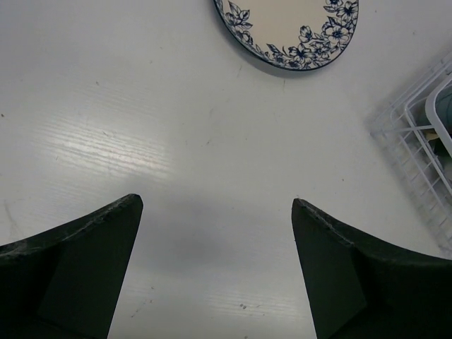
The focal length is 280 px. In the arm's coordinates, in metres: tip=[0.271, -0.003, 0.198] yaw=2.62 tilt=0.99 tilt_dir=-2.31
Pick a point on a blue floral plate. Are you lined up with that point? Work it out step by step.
Blue floral plate: pixel (325, 32)
Spot straight below the gripper: (171, 196)
Error right in the picture ≈ 0.207 m
Error up in the picture ≈ 0.231 m
Picture right, in the arm's axes = (cos(yaw), sin(yaw)) = (cos(2.62), sin(2.62)) = (-0.867, 0.498)
Picture up, in the arm's axes = (-sin(yaw), cos(yaw)) = (-0.498, -0.867)
Move = error right * picture right + error up * picture up = 0.207 * (-0.867, 0.498) + 0.231 * (-0.498, -0.867) = (-0.295, -0.097) m
New position = tip + move = (0.271, -0.003) + (-0.295, -0.097) = (-0.024, -0.100) m
Length of the move = sqrt((-0.295)^2 + (-0.097)^2) = 0.311 m
Lined up (within 0.02 m)? 0.311 >= 0.02, so no
